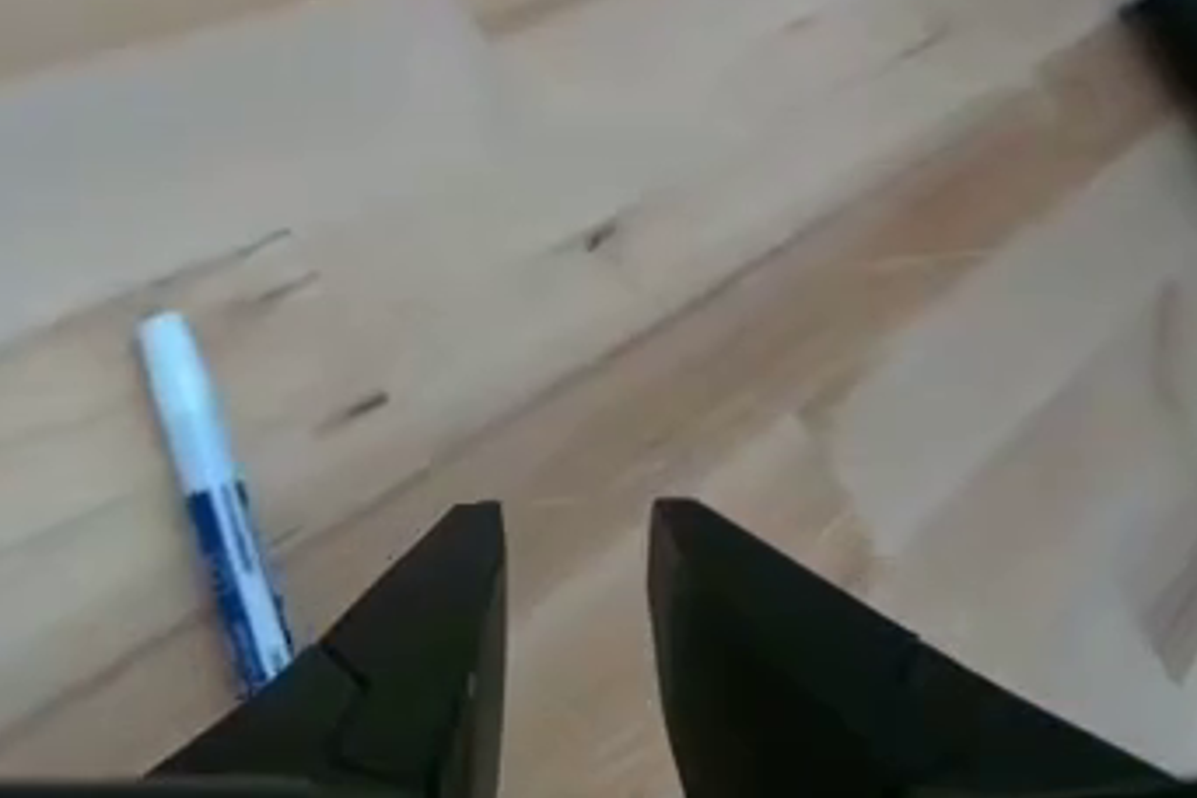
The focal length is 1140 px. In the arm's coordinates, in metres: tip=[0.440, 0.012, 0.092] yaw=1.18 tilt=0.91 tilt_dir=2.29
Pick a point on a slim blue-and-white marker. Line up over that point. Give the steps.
Slim blue-and-white marker: pixel (208, 491)
Going straight down, the gripper lands at: (249, 696)
Offset right in the image ≈ -0.011 m
Offset up in the image ≈ 0.032 m
Image right, in the arm's axes = (cos(yaw), sin(yaw)) = (cos(1.18), sin(1.18)) = (0.381, 0.925)
Image up, in the arm's axes = (-sin(yaw), cos(yaw)) = (-0.925, 0.381)
Move = offset right × image right + offset up × image up = -0.011 × (0.381, 0.925) + 0.032 × (-0.925, 0.381) = (-0.034, 0.002) m
Goal = tip + move = (0.440, 0.012) + (-0.034, 0.002) = (0.406, 0.014) m
Distance to move = √((-0.034)² + 0.002²) = 0.034 m
Already lined up (within 0.02 m)? 0.034 ≥ 0.02, so no
